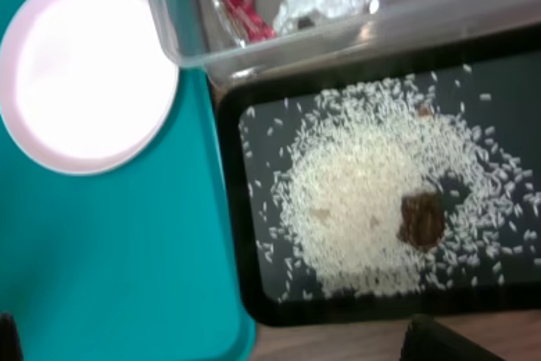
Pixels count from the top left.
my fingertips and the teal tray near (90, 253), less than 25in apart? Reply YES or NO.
YES.
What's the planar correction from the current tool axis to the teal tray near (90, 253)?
4.4in left / 6.8in down.
